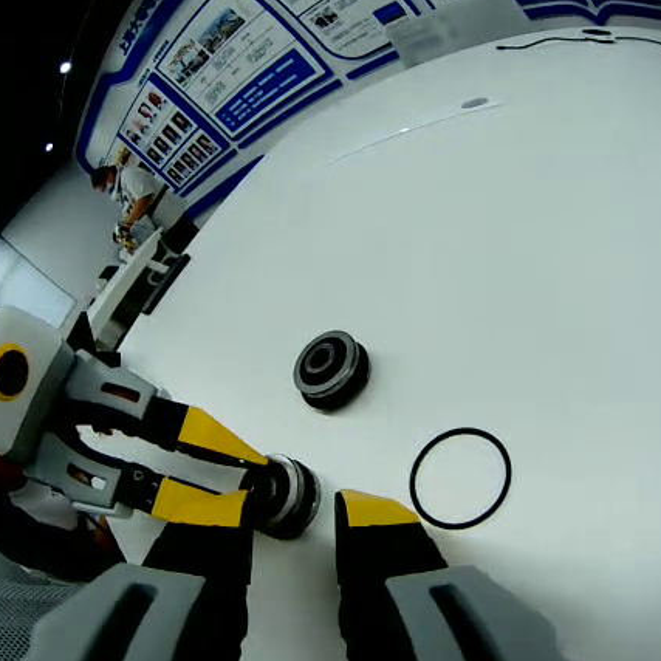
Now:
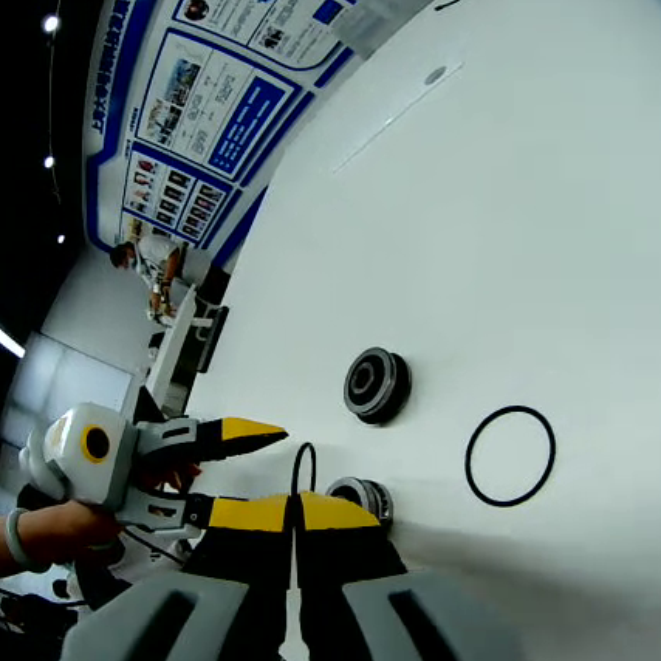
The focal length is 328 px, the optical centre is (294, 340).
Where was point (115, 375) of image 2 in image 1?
[59, 296]
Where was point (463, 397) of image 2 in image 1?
[422, 405]
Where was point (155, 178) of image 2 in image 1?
[159, 114]
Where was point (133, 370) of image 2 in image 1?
[78, 296]
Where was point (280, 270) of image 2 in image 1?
[256, 234]
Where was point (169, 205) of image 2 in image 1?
[163, 144]
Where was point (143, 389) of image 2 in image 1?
[83, 316]
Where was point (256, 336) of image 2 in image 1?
[211, 292]
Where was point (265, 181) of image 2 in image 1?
[263, 150]
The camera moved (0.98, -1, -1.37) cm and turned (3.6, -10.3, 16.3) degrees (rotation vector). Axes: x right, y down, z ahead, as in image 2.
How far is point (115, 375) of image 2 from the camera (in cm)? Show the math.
Match in image 1: (59, 296)
Lens distortion: too large to triangulate
Depth: about 378.7 cm
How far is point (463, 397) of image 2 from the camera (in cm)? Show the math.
Match in image 1: (422, 405)
Lens distortion: too large to triangulate
Depth: about 14.3 cm
